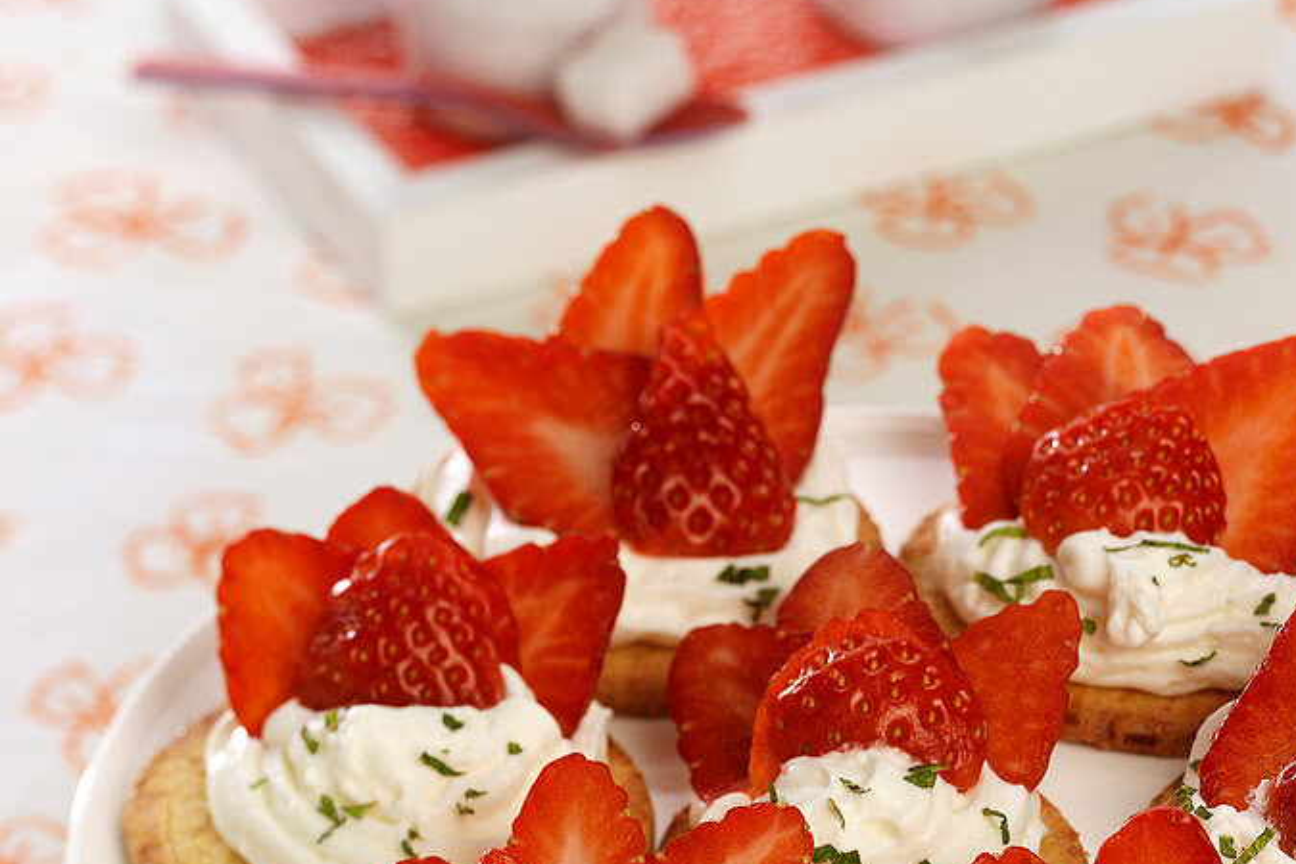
Prompt: Say the depth of the white serving tray.
Response: approximately 73.7 centimeters

